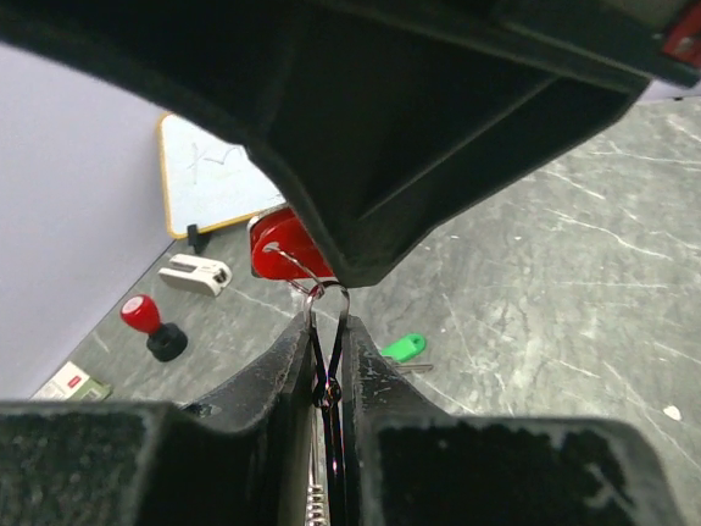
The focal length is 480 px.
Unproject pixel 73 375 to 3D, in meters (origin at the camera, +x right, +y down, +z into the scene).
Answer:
(-0.294, 0.119, 0.502)

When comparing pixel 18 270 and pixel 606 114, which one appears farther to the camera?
pixel 18 270

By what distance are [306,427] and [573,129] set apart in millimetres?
88

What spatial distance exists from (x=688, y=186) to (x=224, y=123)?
0.537 metres

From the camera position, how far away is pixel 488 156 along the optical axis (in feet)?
0.296

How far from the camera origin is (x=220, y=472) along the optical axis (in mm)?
48

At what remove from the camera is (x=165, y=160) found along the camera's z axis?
0.703 m

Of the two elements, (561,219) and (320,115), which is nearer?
(320,115)

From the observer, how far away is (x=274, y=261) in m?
0.112

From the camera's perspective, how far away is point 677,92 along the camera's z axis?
23.96 inches

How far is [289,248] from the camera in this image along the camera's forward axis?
111 millimetres

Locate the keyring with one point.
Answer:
(326,391)

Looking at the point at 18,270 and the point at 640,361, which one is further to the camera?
the point at 18,270

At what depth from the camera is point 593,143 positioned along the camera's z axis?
562 mm

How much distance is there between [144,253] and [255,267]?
67.0cm

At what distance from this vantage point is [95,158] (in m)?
0.641

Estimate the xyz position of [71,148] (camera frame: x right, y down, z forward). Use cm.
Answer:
(-36.1, -14.8, 61.4)

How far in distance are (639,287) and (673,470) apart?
0.514 feet
